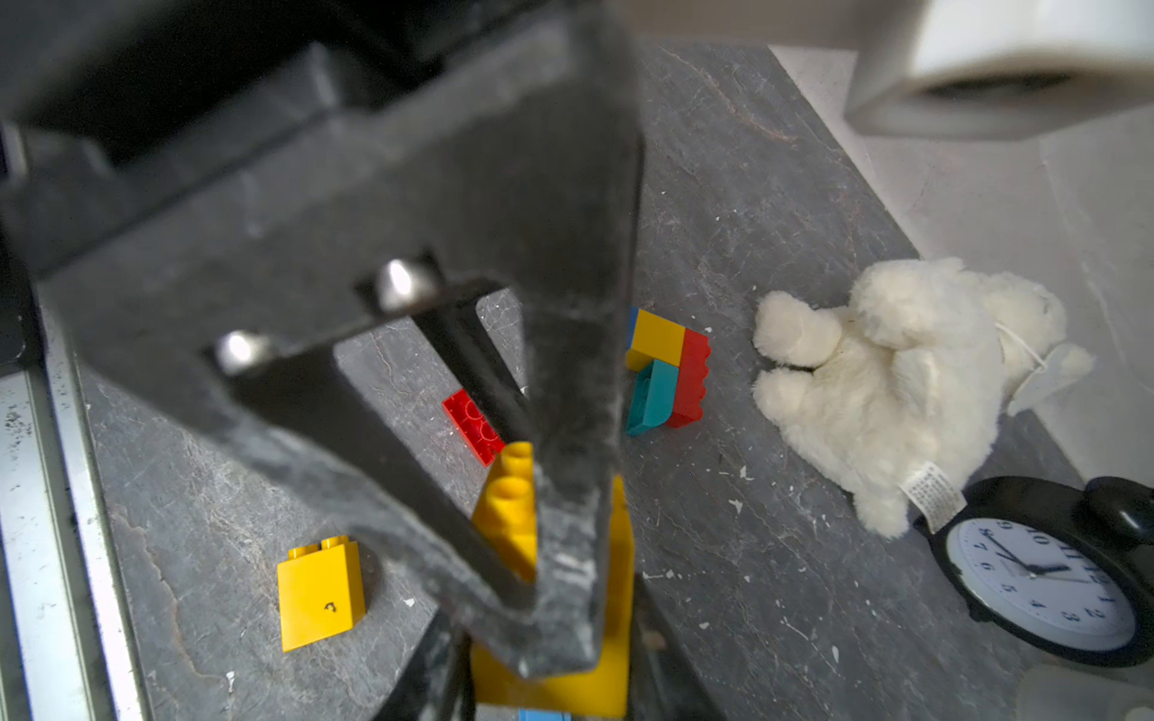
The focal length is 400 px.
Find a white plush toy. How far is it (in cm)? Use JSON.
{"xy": [919, 358], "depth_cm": 23.2}
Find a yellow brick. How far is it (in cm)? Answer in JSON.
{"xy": [318, 577], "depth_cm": 20.6}
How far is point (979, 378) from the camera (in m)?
0.228
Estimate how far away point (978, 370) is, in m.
0.239
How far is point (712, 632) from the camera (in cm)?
26.8
